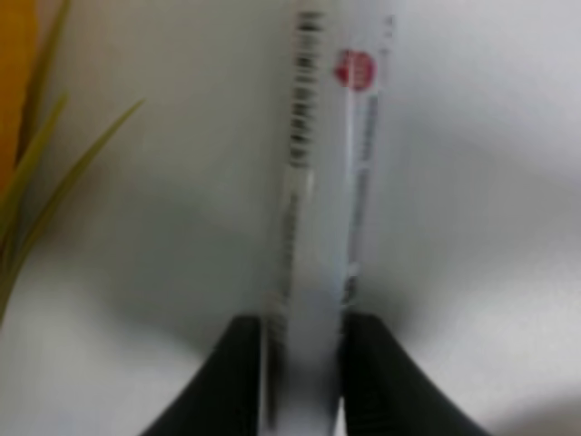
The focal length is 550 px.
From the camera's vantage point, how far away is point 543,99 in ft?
0.341

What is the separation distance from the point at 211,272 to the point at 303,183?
0.033 m

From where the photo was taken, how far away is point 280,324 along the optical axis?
0.106m

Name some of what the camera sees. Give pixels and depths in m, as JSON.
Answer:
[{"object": "white barrel", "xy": [320, 219], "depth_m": 0.097}]

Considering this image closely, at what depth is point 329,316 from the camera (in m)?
0.102

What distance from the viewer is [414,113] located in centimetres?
10.5

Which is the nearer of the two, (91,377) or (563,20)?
(563,20)

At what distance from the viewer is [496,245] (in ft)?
0.371

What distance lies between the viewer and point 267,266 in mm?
115

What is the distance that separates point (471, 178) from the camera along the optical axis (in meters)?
0.109

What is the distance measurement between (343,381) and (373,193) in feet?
0.127

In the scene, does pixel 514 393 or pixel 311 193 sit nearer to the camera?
pixel 311 193

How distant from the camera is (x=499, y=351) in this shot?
12.1 centimetres

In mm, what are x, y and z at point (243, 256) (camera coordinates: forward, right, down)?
(115, -10, 7)

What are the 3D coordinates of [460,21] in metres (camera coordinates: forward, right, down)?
(0.100, 0.031, -0.036)

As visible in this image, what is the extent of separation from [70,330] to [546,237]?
4.05 inches

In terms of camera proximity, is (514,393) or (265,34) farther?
(514,393)

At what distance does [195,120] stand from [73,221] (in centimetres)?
3.3
